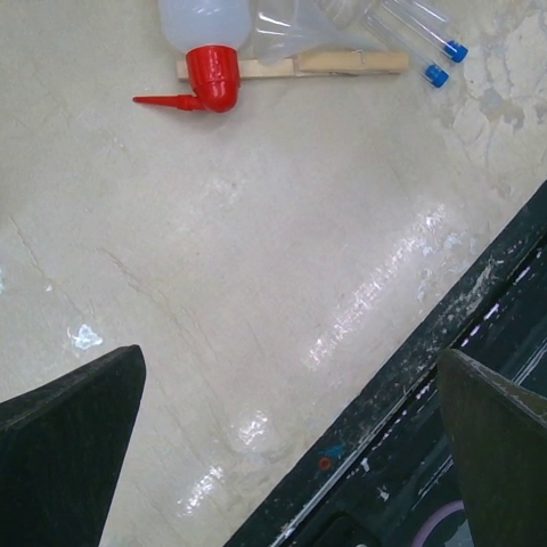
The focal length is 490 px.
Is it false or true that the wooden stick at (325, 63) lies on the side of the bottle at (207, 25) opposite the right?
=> False
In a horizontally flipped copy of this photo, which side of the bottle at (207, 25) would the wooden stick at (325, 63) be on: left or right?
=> Left
